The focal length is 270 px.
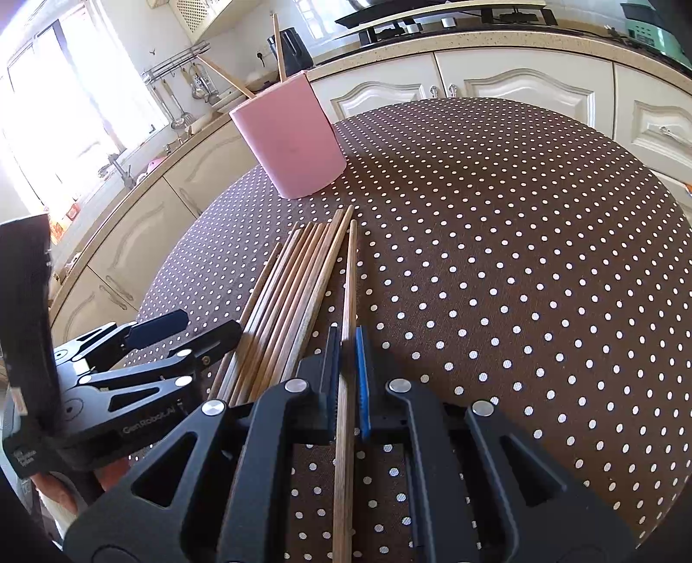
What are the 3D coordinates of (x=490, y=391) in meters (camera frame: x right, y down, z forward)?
(0.060, 0.052, 0.092)

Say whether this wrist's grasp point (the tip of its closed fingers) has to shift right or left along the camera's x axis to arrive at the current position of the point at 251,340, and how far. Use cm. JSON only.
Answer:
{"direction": "left", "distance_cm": 6.1}

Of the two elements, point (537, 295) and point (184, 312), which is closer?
point (537, 295)

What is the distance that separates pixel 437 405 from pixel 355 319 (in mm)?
79

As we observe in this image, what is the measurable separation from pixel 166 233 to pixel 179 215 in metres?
0.082

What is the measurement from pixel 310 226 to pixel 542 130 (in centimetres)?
25.2

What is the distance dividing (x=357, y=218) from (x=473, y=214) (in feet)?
0.280

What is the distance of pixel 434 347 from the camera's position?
0.115m

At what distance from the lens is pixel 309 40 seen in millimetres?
1057

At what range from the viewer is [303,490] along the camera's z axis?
8.9 centimetres

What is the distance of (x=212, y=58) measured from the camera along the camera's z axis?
3.652 feet

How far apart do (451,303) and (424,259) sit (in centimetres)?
3.4

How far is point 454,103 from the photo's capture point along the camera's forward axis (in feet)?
0.965

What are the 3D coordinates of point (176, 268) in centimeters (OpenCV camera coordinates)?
(-21.3, 0.2, 28.4)

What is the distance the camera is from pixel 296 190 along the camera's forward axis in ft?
0.835

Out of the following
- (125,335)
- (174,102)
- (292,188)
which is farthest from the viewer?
(174,102)

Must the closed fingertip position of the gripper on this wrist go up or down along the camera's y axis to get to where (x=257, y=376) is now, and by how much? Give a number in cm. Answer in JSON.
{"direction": "down", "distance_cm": 2.5}

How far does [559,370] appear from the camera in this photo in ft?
0.267

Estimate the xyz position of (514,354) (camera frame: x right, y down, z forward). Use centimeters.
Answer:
(7.3, 3.9, 9.6)

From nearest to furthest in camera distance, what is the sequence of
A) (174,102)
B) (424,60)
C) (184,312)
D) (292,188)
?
(184,312), (292,188), (424,60), (174,102)

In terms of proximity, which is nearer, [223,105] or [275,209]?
[275,209]

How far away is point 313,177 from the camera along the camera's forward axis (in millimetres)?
246

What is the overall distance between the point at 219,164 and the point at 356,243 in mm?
984

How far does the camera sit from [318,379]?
0.081 m

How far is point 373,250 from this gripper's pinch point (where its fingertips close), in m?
0.066

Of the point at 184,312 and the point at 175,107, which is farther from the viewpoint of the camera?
the point at 175,107

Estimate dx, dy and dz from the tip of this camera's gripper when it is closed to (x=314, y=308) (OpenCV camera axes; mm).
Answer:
(-20, -12, 25)
